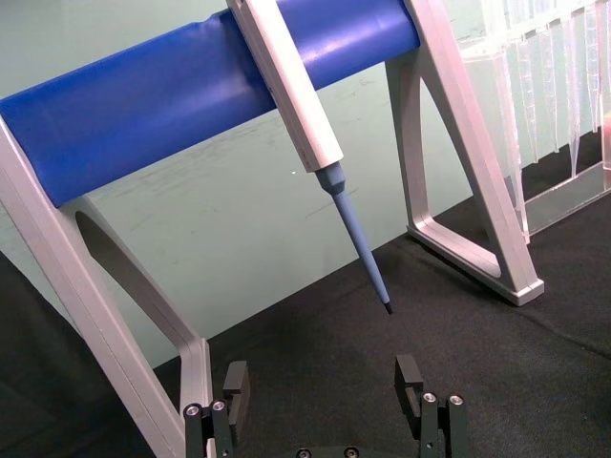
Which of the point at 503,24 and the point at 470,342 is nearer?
the point at 470,342

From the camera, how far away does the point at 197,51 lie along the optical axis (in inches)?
8.81

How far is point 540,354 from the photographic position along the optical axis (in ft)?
0.774

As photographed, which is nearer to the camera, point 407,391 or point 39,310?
point 407,391

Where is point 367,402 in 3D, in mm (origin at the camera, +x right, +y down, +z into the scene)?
(41, 122, 254)

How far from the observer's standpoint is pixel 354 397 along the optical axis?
261 mm

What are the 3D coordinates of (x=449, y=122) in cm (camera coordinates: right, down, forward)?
(9.8, -7.0, 25.9)

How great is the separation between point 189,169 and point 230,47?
1.396 ft

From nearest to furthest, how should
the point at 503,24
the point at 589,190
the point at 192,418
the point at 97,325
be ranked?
the point at 192,418 → the point at 97,325 → the point at 503,24 → the point at 589,190

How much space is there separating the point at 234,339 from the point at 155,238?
12.73 inches

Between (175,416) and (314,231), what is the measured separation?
510 millimetres

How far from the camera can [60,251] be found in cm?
21.2

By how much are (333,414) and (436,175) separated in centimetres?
61.8

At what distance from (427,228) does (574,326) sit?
0.177 m

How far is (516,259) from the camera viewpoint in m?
0.276

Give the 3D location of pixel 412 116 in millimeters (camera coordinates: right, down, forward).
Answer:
(95, -96, 338)

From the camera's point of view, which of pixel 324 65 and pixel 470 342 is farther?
pixel 470 342

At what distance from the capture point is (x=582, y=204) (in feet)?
1.105

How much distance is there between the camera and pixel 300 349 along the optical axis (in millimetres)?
325

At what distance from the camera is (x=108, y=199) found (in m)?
0.590

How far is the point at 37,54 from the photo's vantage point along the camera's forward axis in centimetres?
50.7

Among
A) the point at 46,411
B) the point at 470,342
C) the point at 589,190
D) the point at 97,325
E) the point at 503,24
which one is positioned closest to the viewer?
the point at 97,325

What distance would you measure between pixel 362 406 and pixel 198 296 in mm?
499
